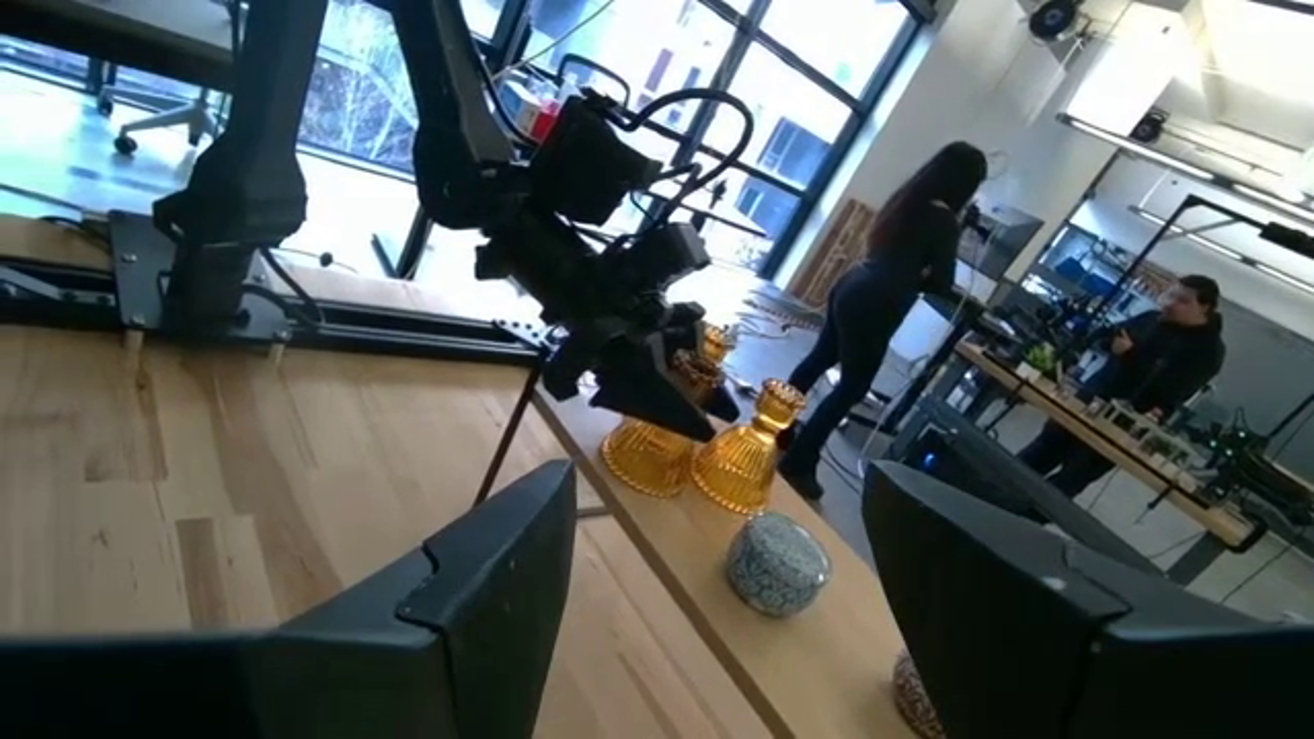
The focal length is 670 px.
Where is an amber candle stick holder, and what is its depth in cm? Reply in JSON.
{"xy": [736, 458], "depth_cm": 50.3}
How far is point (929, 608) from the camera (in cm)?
8.5
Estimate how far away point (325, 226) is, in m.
2.785
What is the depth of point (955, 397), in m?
3.483
